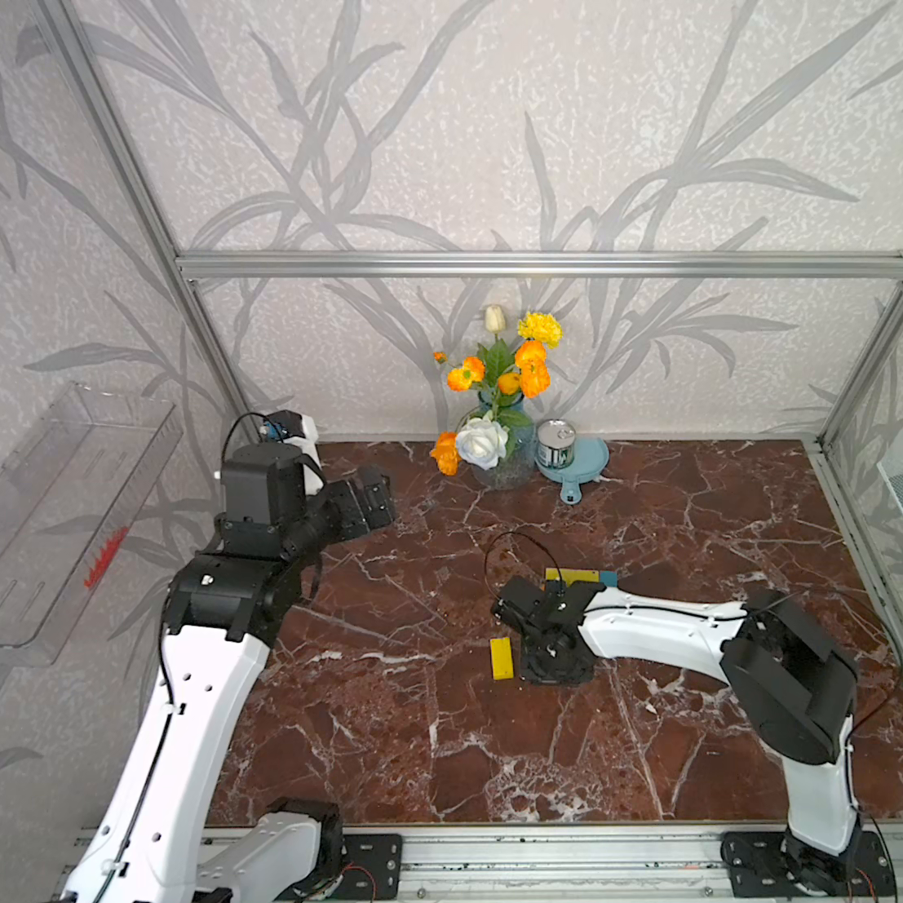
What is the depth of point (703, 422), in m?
1.259
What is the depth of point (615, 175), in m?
0.883
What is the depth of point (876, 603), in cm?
101.1
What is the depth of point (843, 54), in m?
0.769
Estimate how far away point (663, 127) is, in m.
0.836
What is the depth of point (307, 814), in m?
0.650
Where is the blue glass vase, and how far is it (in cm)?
(499, 409), 101.6 cm
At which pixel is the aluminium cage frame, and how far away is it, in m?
(200, 266), 0.951 m
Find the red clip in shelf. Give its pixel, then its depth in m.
(107, 555), 0.668 m
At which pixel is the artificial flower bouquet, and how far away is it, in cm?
(515, 364), 78.6 cm
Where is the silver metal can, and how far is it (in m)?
(555, 435), 1.163 m
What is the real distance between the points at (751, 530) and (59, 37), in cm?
120.9
